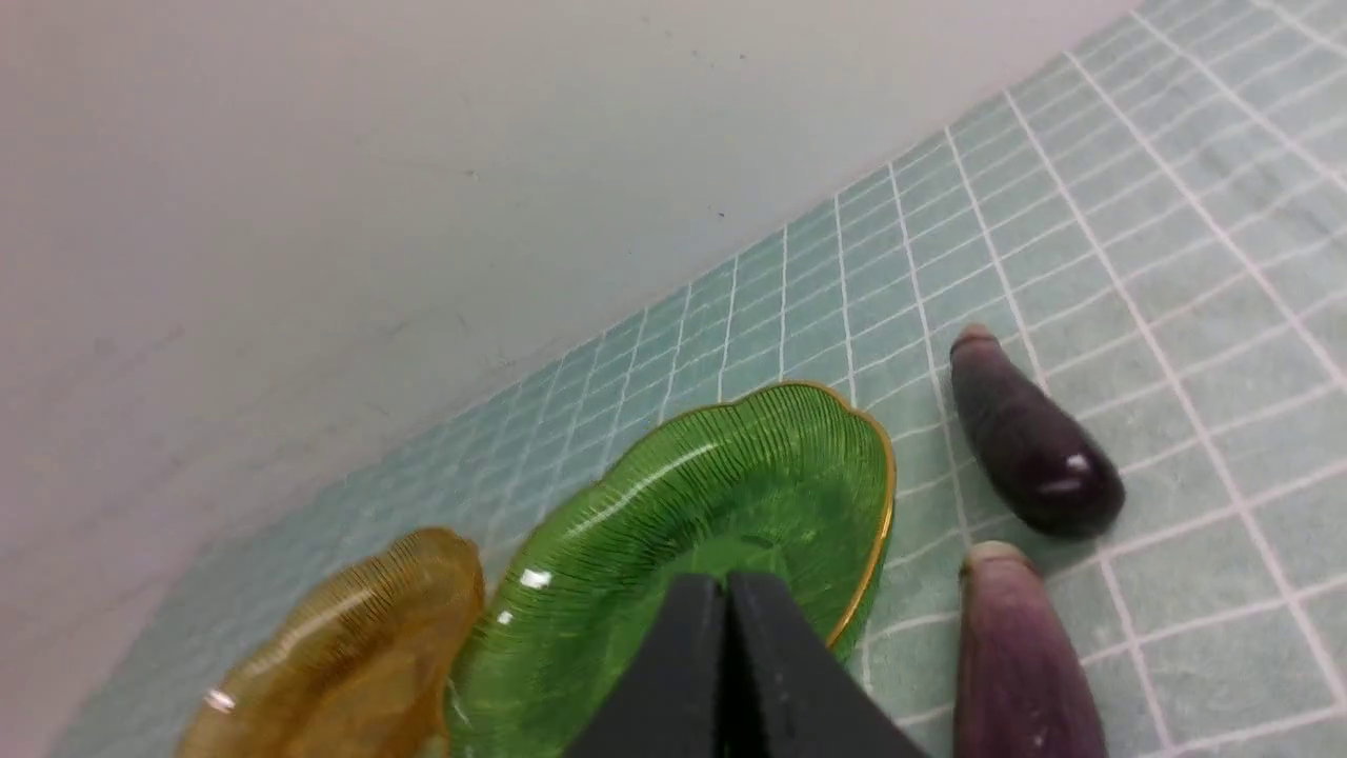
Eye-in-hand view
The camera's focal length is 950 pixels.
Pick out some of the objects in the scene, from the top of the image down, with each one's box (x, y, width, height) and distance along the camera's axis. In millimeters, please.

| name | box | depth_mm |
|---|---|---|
| purple eggplant | [950, 324, 175, 214] | 352 |
| green plate | [445, 382, 451, 376] | 495 |
| purple eggplant | [953, 542, 154, 216] | 285 |

